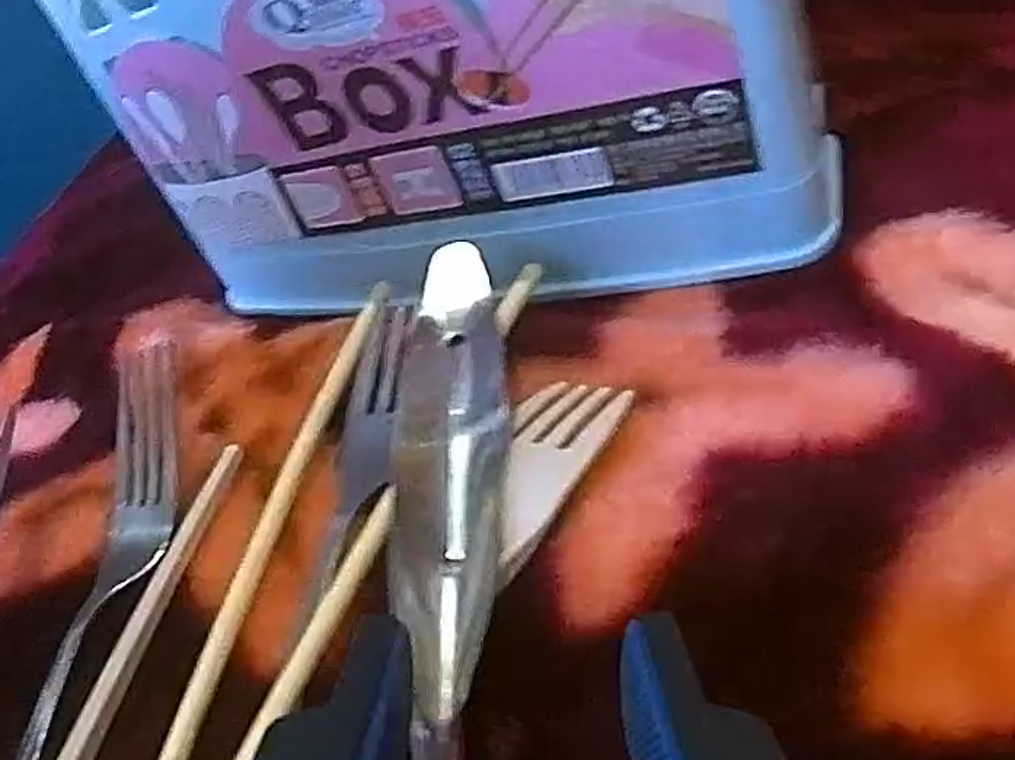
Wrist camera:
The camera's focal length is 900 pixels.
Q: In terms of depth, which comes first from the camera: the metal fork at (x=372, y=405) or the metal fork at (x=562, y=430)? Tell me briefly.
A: The metal fork at (x=562, y=430) is closest.
